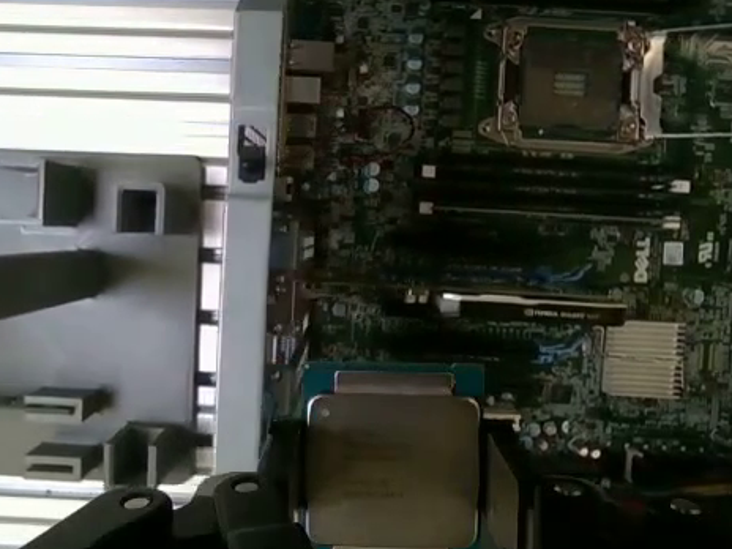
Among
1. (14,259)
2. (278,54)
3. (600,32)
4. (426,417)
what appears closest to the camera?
(426,417)

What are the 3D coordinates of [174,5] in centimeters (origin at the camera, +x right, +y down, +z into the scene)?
(-12.0, -16.8, 37.8)

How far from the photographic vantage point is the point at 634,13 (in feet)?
1.19

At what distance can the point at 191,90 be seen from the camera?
38.2 cm

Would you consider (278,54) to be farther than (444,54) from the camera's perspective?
No

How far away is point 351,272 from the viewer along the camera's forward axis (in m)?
0.37

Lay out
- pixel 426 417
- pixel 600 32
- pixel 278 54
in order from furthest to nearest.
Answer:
pixel 600 32 → pixel 278 54 → pixel 426 417

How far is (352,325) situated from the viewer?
37.3cm

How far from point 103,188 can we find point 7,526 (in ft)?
0.77

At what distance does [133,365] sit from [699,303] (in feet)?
1.13

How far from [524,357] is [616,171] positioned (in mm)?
122

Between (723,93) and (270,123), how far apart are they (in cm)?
29.3

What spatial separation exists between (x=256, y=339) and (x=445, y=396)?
3.41 inches

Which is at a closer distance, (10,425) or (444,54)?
(444,54)

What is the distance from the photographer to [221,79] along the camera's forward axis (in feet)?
1.25

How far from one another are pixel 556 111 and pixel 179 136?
0.23 metres

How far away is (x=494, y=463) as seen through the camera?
149 millimetres

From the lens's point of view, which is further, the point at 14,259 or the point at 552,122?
the point at 552,122

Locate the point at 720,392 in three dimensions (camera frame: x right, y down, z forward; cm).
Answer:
(21.2, 7.0, 38.1)

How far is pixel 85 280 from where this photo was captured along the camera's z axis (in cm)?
36.9

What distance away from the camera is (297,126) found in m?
0.35

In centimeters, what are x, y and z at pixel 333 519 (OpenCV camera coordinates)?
(-0.8, 6.2, 15.8)

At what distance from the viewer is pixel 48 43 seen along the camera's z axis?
1.244 ft
